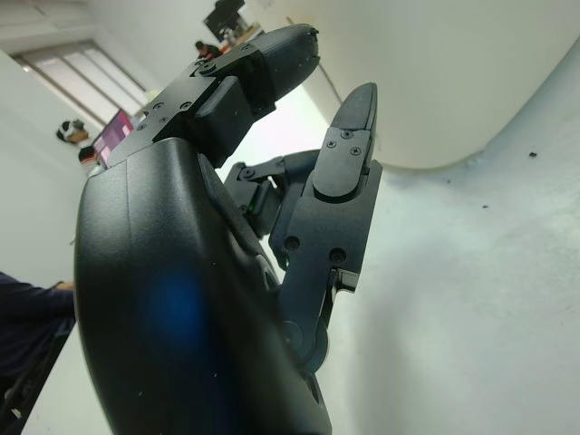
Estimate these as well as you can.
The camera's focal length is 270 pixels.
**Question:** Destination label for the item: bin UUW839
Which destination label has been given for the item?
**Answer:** Bin UUW839

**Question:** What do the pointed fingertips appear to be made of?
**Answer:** Black plastic or rubber

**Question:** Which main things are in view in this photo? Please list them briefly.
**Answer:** Black gripper, people, screen, window, white surface

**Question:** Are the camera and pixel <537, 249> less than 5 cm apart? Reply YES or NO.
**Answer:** NO.

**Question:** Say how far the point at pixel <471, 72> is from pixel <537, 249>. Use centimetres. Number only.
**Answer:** 9.3

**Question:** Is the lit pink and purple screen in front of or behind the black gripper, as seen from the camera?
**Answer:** Behind

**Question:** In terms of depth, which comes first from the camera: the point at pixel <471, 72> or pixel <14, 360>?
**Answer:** point at pixel <471, 72>

